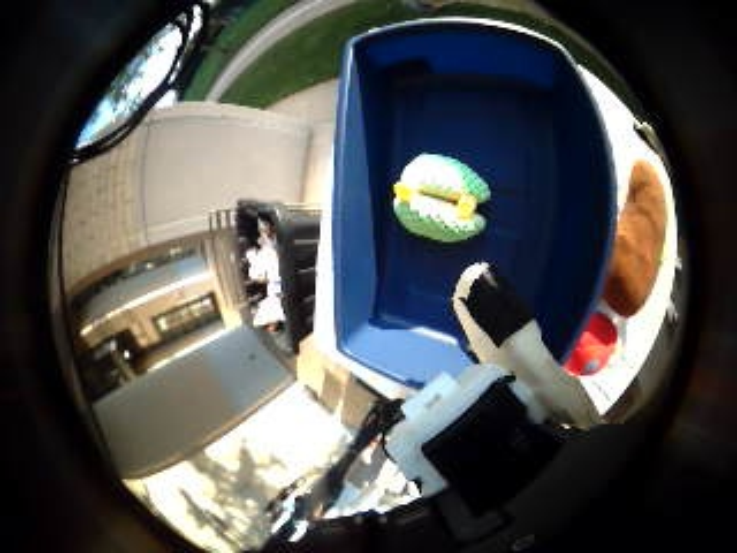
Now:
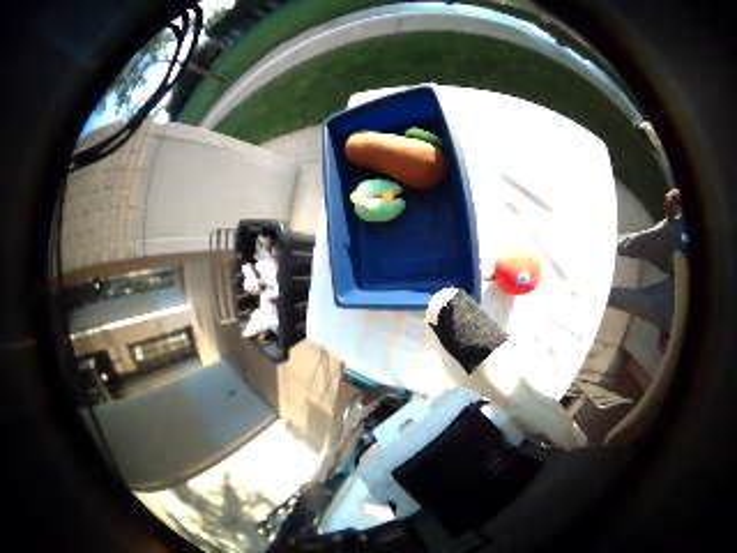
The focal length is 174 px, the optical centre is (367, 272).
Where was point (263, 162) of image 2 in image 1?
[270, 127]
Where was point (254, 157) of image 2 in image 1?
[259, 123]
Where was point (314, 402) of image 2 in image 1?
[330, 368]
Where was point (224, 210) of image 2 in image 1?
[228, 186]
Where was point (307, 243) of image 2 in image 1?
[314, 227]
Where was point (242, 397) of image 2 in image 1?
[262, 360]
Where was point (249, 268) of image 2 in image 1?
[253, 254]
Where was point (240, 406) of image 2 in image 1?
[259, 369]
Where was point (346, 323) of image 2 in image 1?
hidden
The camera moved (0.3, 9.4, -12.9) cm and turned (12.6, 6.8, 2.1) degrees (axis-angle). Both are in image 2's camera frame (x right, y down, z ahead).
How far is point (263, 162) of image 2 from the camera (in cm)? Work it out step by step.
Same point in image 1: (270, 127)
Lens distortion: too large to triangulate
Depth ≈ 112.9 cm
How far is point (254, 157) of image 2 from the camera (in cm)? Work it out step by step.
Same point in image 1: (259, 123)
Lens distortion: too large to triangulate
Depth ≈ 104.5 cm
